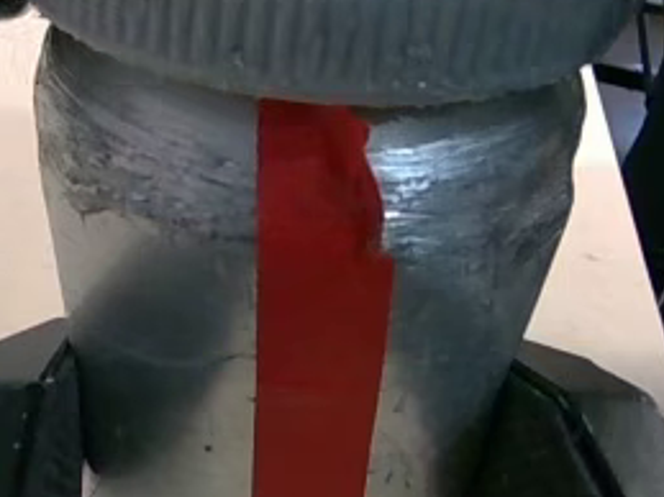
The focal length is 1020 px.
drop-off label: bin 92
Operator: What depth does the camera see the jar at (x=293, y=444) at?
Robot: 3.0 inches.
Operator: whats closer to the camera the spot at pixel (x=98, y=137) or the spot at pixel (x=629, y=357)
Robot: The spot at pixel (x=98, y=137).
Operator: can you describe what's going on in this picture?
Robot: a close-up shows a greyish, scuffed container with a ridged grey top and a red strip down its front. dark gripper fingers sit on either side near the bottom. behind it there's a pale surface, with some dark shapes off to the right.
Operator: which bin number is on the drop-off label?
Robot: bin 92
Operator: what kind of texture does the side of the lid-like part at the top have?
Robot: vertical ridges
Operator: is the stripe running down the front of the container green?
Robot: no, it's red
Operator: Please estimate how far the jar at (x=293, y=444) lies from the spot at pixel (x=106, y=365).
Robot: 0.6 inches.
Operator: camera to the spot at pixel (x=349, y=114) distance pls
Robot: 2.6 inches.
